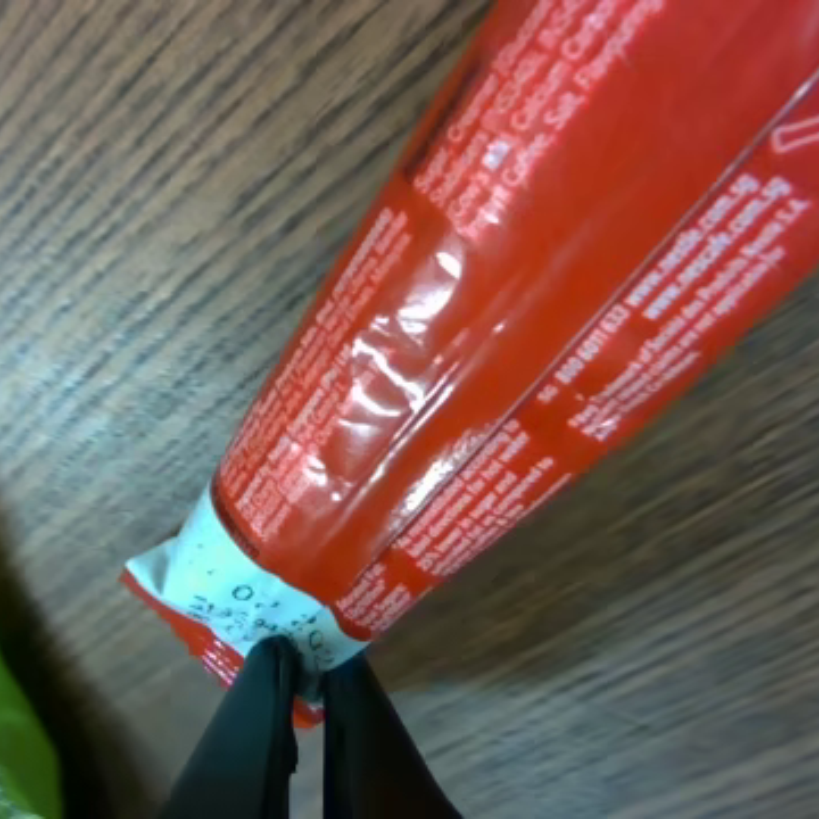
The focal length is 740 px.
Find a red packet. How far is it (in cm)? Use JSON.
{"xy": [544, 296], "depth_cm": 6.2}
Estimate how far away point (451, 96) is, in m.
0.06
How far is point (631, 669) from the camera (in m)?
0.09
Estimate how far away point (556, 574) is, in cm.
8.8
